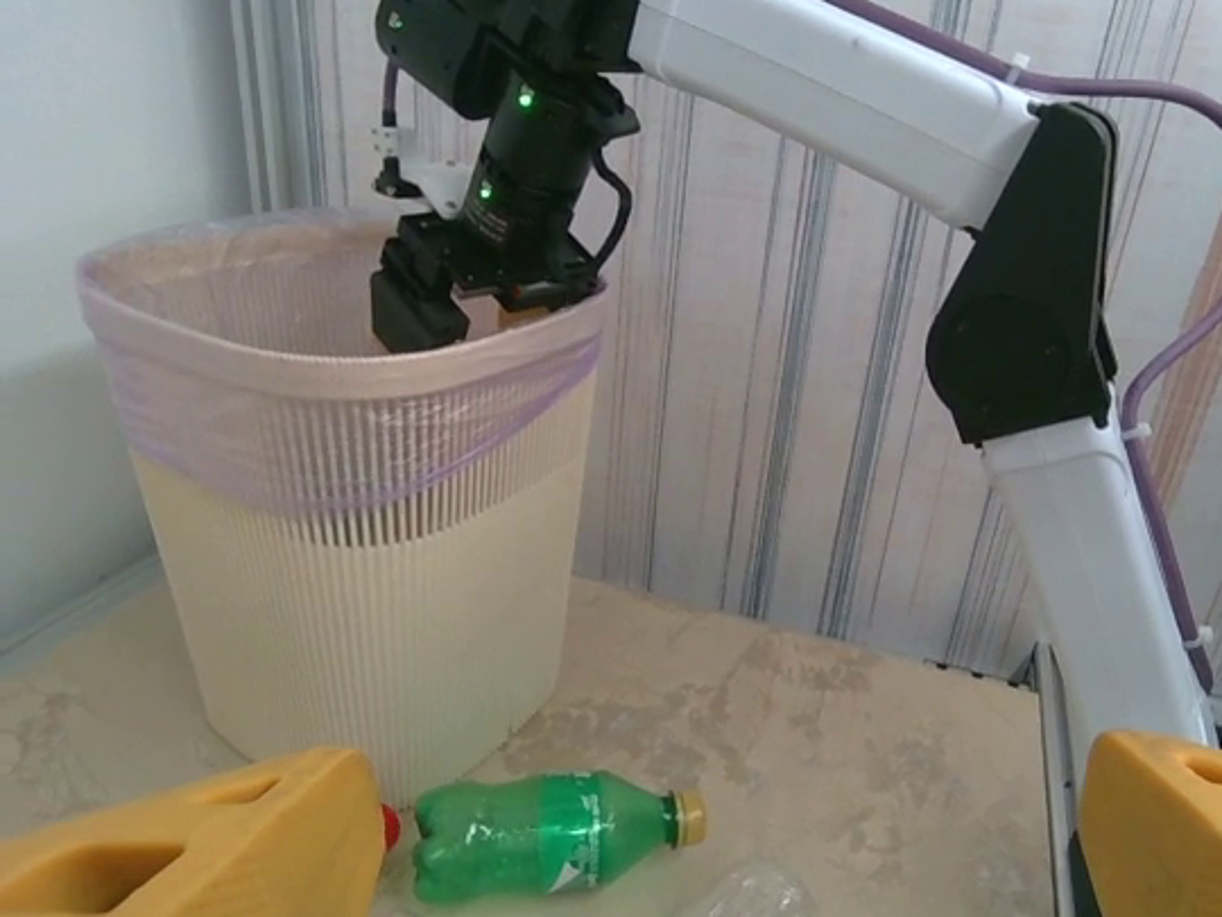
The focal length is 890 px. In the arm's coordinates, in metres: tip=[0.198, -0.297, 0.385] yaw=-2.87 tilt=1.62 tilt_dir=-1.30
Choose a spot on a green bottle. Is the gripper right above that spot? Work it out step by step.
Green bottle: at (546, 829)
Where the gripper would land: below the image
Offset right in the image ≈ -0.065 m
Offset up in the image ≈ 0.281 m
Image right, in the arm's axes = (cos(yaw), sin(yaw)) = (cos(-2.87), sin(-2.87)) = (-0.963, -0.268)
Image up, in the arm's axes = (-sin(yaw), cos(yaw)) = (0.268, -0.963)
Move = offset right × image right + offset up × image up = -0.065 × (-0.963, -0.268) + 0.281 × (0.268, -0.963) = (0.138, -0.253) m
Target = tip + move = (0.198, -0.297) + (0.138, -0.253) = (0.336, -0.550) m
Length of the move = √(0.138² + (-0.253)²) = 0.288 m
Lined up (within 0.02 m)? 0.288 ≥ 0.02, so no
